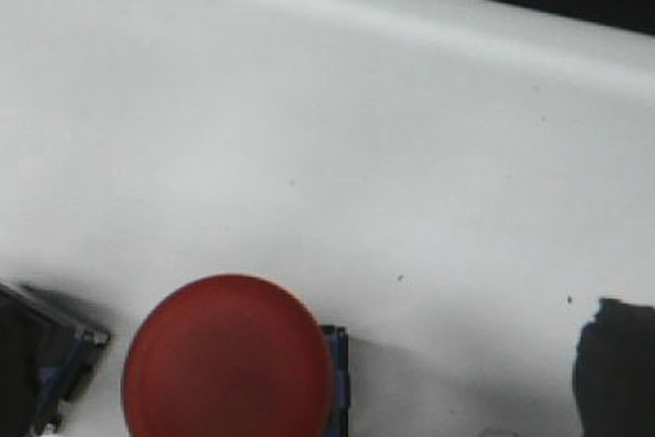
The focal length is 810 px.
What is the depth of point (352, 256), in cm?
22.1
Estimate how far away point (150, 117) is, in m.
0.240
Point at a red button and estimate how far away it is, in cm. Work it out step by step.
Position in the image: (230, 371)
Edge pixels: (122, 386), (332, 386)
Size in pixels = 332 - 122 = 210 px
Real size ≈ 3.8 cm
Depth = focal length · real size / size in pixels = 810 · 3.8 / 210 = 14.7 cm
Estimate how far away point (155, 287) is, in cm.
22.5
